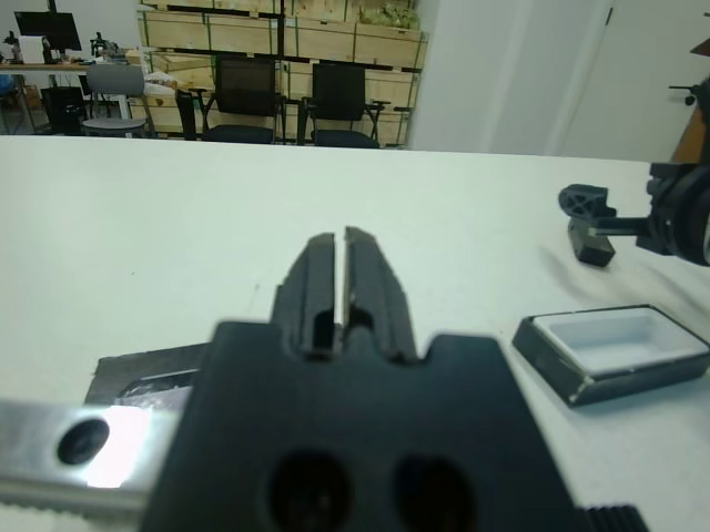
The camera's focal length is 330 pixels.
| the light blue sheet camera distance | no light blue sheet visible |
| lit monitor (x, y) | not in view |
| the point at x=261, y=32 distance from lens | 2.44 meters |
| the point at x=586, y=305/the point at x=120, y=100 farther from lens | the point at x=120, y=100 |
